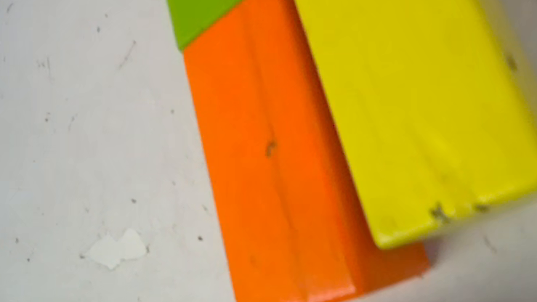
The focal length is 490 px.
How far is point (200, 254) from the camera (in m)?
0.146
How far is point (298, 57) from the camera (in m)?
0.093
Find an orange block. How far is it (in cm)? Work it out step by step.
Position in the image: (304, 255)
Edge pixels: (234, 9), (339, 301)
Apparent size = √((339 - 234)² + (301 - 9)²) = 310 px
Actual size ≈ 5.8 cm
Distance = focal length × actual size / apparent size = 490 × 5.8 / 310 = 9.2 cm
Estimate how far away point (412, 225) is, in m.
0.077
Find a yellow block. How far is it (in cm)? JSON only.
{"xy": [439, 110], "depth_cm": 7.5}
